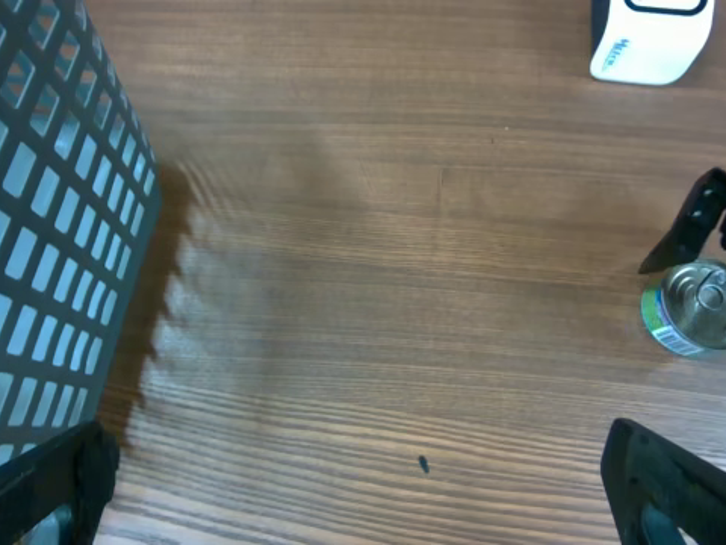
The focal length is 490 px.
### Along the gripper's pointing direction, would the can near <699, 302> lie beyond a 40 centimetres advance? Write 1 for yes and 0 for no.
0

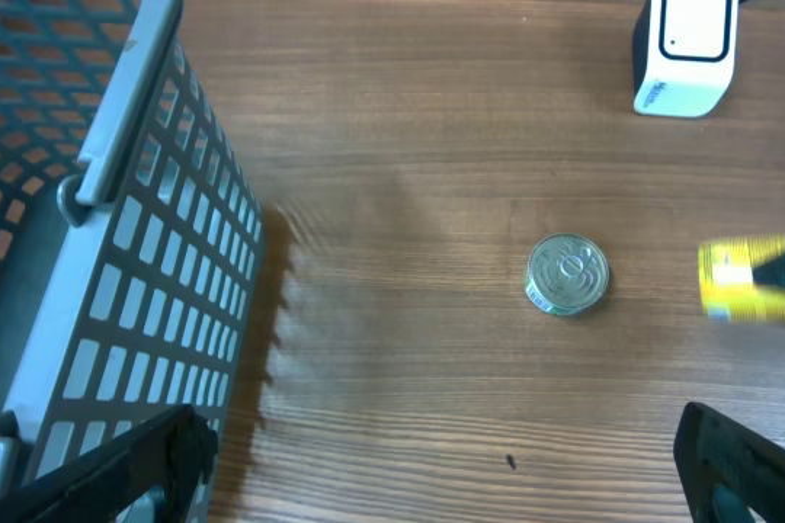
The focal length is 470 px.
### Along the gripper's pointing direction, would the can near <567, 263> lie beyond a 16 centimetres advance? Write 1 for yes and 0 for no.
1

